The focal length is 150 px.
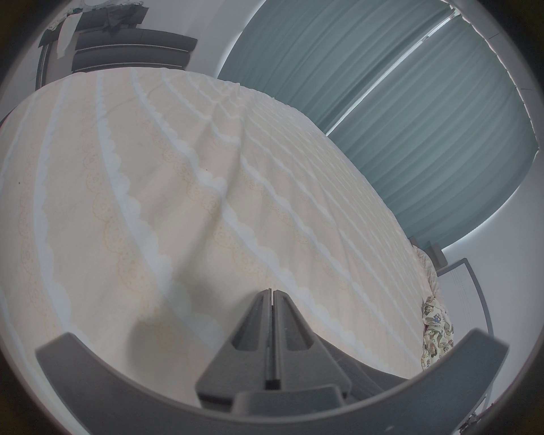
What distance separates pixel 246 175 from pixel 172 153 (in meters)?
0.091

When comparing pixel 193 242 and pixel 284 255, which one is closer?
pixel 193 242

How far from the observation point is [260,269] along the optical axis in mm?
124

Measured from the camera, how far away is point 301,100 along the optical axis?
1.159 m

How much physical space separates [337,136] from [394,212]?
3.133ft

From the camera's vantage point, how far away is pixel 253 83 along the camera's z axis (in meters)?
1.269

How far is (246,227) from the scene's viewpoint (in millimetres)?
139

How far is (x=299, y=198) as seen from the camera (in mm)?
223

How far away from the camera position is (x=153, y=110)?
149 millimetres

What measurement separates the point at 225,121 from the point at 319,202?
0.227 metres

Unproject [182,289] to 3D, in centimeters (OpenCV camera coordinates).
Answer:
(-5.8, 4.7, 8.2)

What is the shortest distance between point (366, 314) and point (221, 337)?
21.0cm

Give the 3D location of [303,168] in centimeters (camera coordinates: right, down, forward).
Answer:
(6.8, -10.6, 30.1)

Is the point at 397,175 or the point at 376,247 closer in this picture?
the point at 376,247

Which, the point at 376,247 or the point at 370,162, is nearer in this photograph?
the point at 376,247

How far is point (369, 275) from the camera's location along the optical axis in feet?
0.766

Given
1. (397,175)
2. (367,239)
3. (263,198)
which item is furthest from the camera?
(397,175)

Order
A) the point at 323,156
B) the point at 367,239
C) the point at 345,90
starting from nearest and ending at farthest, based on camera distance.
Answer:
the point at 367,239
the point at 323,156
the point at 345,90

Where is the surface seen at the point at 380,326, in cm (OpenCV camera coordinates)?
(18.5, 18.4, 17.6)

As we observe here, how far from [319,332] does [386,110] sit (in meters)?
1.568

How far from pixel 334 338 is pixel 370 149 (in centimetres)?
147.2

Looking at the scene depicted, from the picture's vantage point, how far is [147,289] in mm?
68

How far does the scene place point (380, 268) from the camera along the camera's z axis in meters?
0.279
